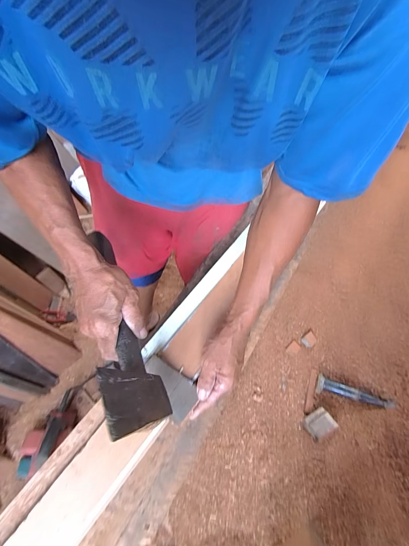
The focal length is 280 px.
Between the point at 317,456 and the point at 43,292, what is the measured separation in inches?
45.98

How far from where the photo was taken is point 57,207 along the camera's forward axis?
1.196 feet

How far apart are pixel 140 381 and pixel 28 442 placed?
785mm

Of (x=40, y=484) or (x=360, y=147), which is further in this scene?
(x=40, y=484)

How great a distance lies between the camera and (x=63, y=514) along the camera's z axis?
1.154 ft

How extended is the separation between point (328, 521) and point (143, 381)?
0.503m

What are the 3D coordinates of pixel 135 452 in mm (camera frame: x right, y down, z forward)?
(-99, 259, 388)

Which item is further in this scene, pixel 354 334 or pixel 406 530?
pixel 354 334

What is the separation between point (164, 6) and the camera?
18.8 cm

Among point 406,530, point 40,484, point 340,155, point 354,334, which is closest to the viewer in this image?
point 340,155

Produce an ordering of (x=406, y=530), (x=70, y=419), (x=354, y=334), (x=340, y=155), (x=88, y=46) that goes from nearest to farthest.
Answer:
(x=88, y=46) < (x=340, y=155) < (x=406, y=530) < (x=354, y=334) < (x=70, y=419)

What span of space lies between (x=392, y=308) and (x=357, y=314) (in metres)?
0.088

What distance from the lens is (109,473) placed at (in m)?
0.376

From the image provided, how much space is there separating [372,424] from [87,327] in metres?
0.653

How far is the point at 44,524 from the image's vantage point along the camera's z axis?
34.5 cm

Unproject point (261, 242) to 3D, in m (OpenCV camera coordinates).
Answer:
(0.084, -0.043, 0.400)

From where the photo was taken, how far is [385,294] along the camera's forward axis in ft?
2.422

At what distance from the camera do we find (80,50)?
21.1 cm

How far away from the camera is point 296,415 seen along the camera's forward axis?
2.128 feet

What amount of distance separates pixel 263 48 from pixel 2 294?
3.857 ft

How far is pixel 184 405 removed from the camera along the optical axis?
403 millimetres

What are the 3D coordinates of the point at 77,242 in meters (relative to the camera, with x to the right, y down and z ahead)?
(-0.162, -0.037, 0.365)
